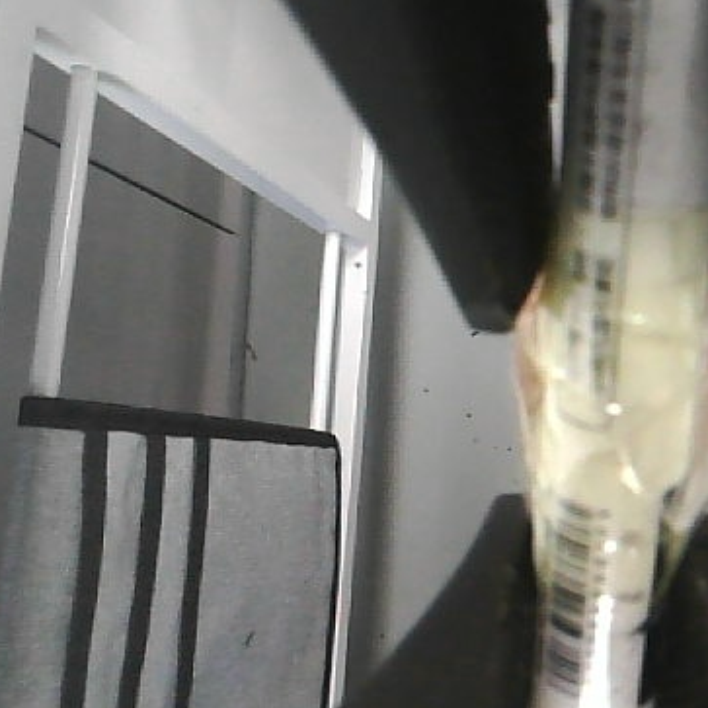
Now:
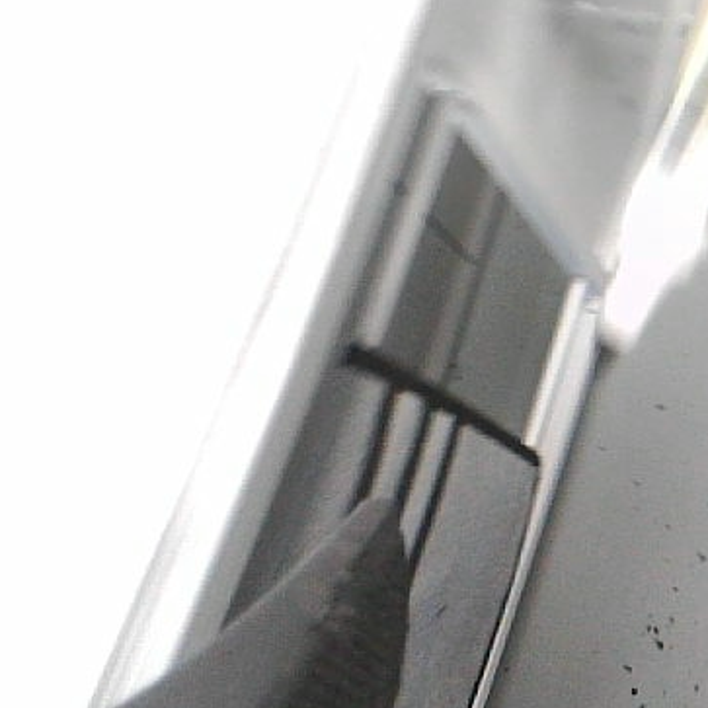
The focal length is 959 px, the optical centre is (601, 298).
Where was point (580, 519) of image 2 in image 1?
[422, 466]
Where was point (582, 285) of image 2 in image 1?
[335, 240]
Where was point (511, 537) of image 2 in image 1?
[324, 527]
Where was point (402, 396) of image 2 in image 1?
[112, 440]
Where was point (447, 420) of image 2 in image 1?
[188, 443]
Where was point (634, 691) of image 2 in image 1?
hidden
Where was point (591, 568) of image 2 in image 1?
[447, 510]
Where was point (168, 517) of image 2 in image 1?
out of view
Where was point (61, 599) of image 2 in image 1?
out of view
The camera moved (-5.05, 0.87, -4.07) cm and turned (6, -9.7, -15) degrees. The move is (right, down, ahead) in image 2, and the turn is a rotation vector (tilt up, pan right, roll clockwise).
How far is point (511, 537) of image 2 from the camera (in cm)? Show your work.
In image 1: (324, 527)
Lens distortion: small
Corrected for the turn = (324, 527) rotated by (-6, 9.7, 15) degrees = (425, 565)
Shift in x = 425 - 511 = -86 px
Pixels from centre = 425 - 601 = -176 px
Depth = (focal length * move right - pixels from centre * move ahead) / shift = (959 * (-5.05) - (-176) * (-4.07)) / (-86) = (-4842.95 - 716.32) / (-86) = -5559.27 / (-86) = 64.6 cm
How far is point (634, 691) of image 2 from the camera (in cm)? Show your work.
In image 1: hidden, so can't triangulate
Estimated depth: about 102.2 cm
